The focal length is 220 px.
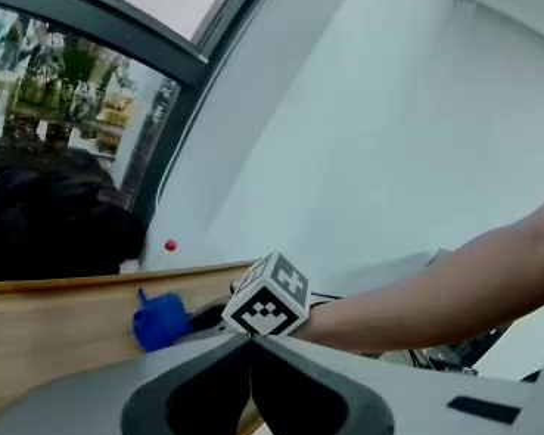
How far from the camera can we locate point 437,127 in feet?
3.481

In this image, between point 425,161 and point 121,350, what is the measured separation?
1.433m

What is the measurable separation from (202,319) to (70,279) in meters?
0.198

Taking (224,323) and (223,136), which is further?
(223,136)

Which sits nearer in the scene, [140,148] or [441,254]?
[140,148]

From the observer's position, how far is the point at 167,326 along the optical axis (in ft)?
0.821

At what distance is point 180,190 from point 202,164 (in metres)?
0.108

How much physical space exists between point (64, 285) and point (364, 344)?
0.381 metres

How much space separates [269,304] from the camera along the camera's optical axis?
0.667 ft

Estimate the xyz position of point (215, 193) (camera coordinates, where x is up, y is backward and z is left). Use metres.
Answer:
(0.059, -0.536, 0.137)

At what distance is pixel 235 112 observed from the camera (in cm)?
51.7

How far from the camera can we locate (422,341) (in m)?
0.195

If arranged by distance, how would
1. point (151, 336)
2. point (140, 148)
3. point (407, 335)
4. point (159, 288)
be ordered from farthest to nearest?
point (140, 148)
point (159, 288)
point (151, 336)
point (407, 335)

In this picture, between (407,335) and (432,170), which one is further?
(432,170)

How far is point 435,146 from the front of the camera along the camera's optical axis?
1072mm

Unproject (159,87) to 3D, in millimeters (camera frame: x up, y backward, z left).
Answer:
(452, -647, 371)

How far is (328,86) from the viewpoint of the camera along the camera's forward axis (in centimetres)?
53.5

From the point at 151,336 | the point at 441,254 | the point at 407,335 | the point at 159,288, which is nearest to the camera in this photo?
the point at 407,335

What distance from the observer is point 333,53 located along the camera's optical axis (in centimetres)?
47.8

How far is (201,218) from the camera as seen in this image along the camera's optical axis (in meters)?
0.557

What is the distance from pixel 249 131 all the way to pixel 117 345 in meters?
0.480

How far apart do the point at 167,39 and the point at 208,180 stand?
375 mm

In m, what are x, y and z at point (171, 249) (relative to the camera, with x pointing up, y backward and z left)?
(-0.087, -0.557, 0.269)
